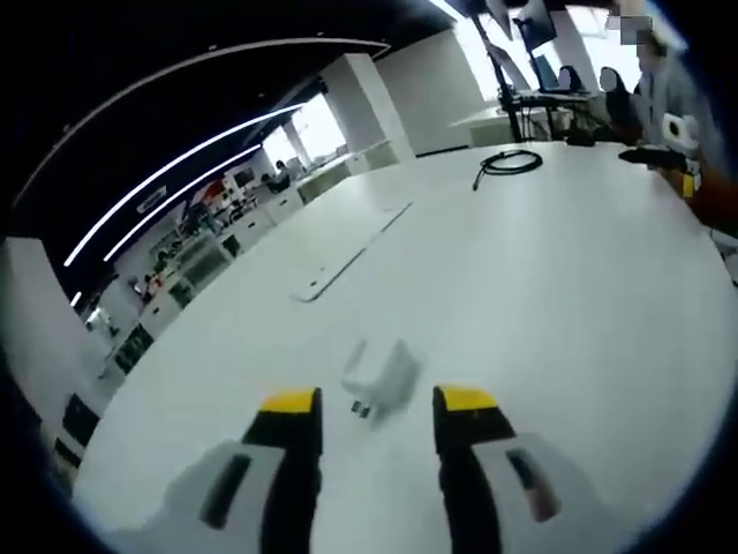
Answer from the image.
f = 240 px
Out of the point at (383,122) and the point at (251,219), closest to the camera is the point at (251,219).
Out of the point at (469,91) and the point at (331,404), closest to the camera is the point at (331,404).
Out of the point at (179,290) and the point at (432,480), closest to the camera is the point at (432,480).
Measured point to point, the point at (469,91) and the point at (251,219) are 14.5 ft apart.
